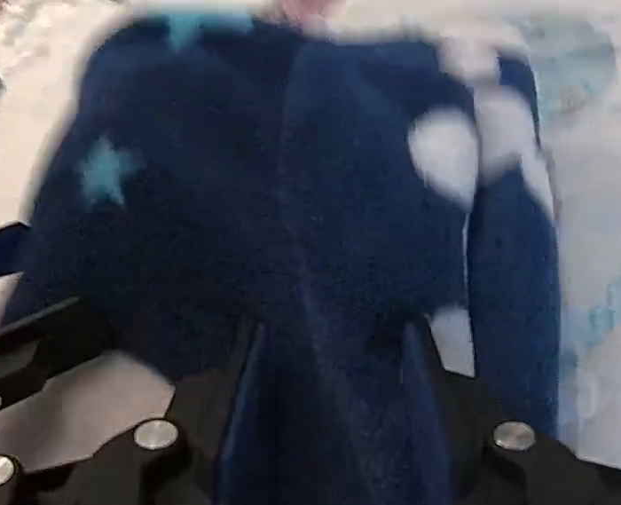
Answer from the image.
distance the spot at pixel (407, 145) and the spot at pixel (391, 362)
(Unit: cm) around 6.1 centimeters
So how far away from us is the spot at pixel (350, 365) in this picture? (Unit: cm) around 12.5 centimeters
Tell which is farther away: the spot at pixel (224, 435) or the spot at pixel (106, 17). the spot at pixel (106, 17)
